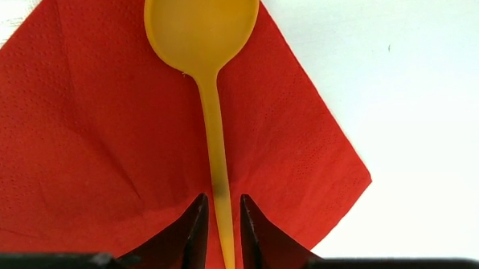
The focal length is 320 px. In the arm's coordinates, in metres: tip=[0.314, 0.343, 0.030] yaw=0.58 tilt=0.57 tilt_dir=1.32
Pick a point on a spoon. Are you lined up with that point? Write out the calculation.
Spoon: pixel (200, 11)
Where the gripper would land: (217, 194)
Gap right in the picture ≈ -0.007 m
Gap up in the picture ≈ 0.081 m
Picture right, in the arm's axes = (cos(yaw), sin(yaw)) = (cos(0.58), sin(0.58)) = (0.836, 0.548)
Picture up, in the arm's axes = (-sin(yaw), cos(yaw)) = (-0.548, 0.836)
Move = gap right * picture right + gap up * picture up = -0.007 * (0.836, 0.548) + 0.081 * (-0.548, 0.836) = (-0.050, 0.064) m
New position = tip + move = (0.314, 0.343) + (-0.050, 0.064) = (0.264, 0.407) m
Length of the move = sqrt((-0.050)^2 + 0.064^2) = 0.081 m
Lined up (within 0.02 m)? 0.081 >= 0.02, so no
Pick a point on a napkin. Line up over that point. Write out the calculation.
Napkin: pixel (88, 145)
Where the gripper would land: (217, 194)
Gap right in the picture ≈ -0.052 m
Gap up in the picture ≈ 0.033 m
Picture right, in the arm's axes = (cos(yaw), sin(yaw)) = (cos(0.58), sin(0.58)) = (0.836, 0.548)
Picture up, in the arm's axes = (-sin(yaw), cos(yaw)) = (-0.548, 0.836)
Move = gap right * picture right + gap up * picture up = -0.052 * (0.836, 0.548) + 0.033 * (-0.548, 0.836) = (-0.062, -0.001) m
New position = tip + move = (0.314, 0.343) + (-0.062, -0.001) = (0.252, 0.342) m
Length of the move = sqrt((-0.062)^2 + (-0.001)^2) = 0.062 m
Already lined up (within 0.02 m)? 0.062 >= 0.02, so no
